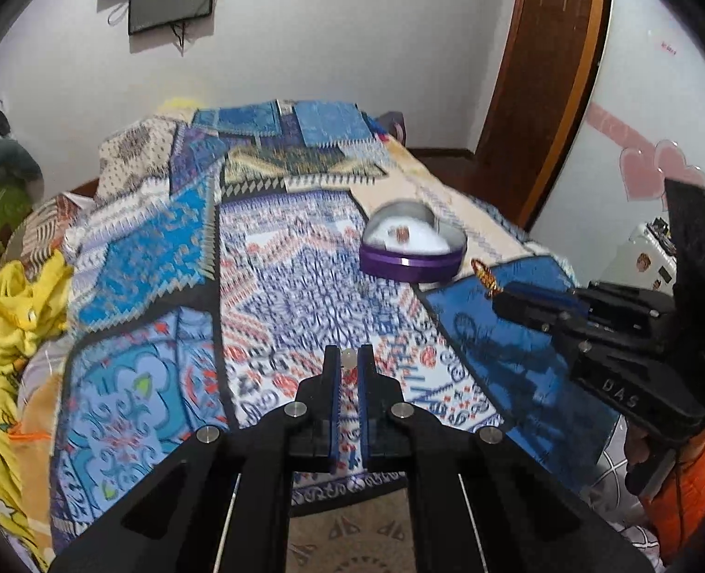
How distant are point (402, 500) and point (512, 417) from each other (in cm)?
9.4

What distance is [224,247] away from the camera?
0.26 metres

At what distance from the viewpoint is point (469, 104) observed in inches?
66.81

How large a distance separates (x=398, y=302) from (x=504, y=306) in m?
0.10

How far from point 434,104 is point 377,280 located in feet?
6.25

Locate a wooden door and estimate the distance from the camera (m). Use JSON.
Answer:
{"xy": [549, 95], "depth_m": 1.167}

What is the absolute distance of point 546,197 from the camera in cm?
102.5

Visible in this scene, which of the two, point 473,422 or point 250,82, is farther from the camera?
point 250,82

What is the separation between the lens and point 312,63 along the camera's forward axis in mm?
1120

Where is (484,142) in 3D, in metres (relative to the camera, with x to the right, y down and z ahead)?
(1.031, -1.122, 1.848)

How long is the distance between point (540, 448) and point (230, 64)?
62.15 inches

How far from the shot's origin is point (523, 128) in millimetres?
1471

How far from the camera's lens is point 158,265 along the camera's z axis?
220 mm

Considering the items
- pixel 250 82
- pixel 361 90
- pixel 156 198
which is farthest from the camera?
pixel 361 90

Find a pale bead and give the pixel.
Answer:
(349, 355)

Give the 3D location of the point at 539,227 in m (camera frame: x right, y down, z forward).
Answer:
(0.883, -0.273, 1.113)

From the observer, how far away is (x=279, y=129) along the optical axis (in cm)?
67.3

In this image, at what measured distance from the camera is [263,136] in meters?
0.64

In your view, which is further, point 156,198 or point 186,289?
point 156,198
